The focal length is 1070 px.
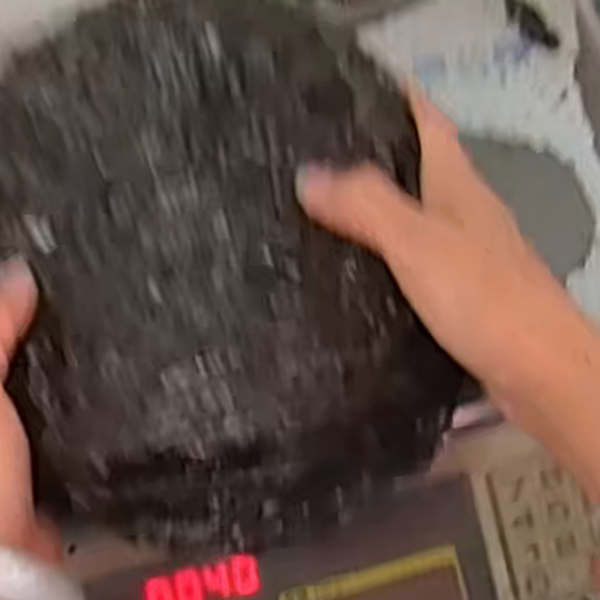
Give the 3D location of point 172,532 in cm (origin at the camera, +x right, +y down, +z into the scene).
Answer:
(-4.7, 8.6, 39.6)

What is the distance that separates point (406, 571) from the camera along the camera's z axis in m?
0.482

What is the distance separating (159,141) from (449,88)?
172mm

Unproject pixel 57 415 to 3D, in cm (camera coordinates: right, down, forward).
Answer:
(-8.3, 4.1, 38.1)

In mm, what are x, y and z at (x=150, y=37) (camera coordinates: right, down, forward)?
(-57, -100, 442)

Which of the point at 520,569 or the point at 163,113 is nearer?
the point at 163,113

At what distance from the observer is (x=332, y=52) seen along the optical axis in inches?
17.09

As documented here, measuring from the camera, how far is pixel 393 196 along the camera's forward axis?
0.373m

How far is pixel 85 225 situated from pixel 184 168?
42 millimetres

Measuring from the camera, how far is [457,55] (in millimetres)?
534

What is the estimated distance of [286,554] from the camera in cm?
48.4

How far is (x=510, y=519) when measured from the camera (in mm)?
478

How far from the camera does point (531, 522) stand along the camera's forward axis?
0.477 metres

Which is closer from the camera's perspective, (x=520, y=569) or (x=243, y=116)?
(x=243, y=116)

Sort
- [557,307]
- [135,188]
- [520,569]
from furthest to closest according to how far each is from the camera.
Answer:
[520,569], [135,188], [557,307]

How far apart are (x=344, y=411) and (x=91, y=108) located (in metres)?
0.162

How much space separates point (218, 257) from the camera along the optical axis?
15.29 inches

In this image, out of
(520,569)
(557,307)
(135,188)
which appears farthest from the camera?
(520,569)

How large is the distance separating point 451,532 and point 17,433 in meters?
0.204

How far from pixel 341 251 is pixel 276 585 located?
0.575ft

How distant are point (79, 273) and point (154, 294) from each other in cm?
3.5

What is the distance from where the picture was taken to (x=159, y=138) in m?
0.419

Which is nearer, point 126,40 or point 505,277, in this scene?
point 505,277
